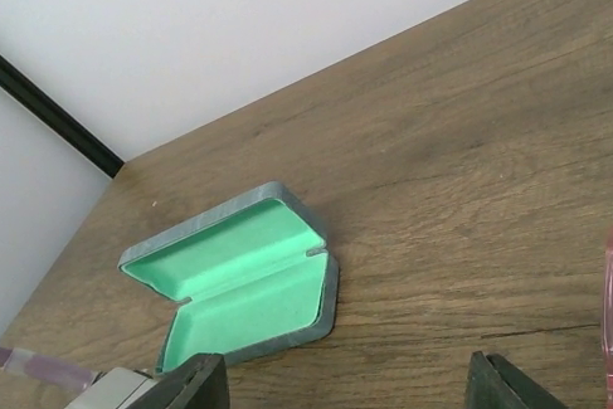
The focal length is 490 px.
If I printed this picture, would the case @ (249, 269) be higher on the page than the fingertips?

Yes.

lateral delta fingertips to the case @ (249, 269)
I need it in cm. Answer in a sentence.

I need to move sideways to line up with the case @ (249, 269), and the move is 7.6 cm to the left.

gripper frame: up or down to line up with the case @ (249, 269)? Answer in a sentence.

To aim directly at the case @ (249, 269), the end effector must shift, in its own frame, down.

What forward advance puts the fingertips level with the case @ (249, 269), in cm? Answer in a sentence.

The gripper's remaining advance to be level with the case @ (249, 269) is 26.0 cm.

